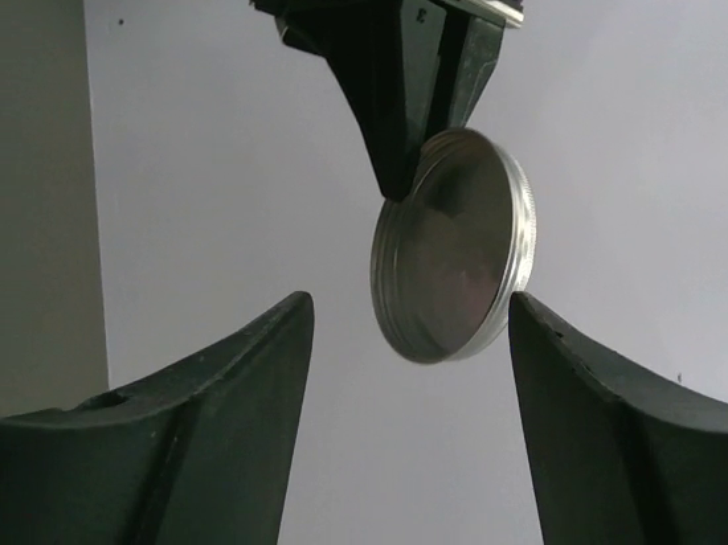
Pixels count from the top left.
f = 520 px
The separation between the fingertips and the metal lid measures 4.6 centimetres.
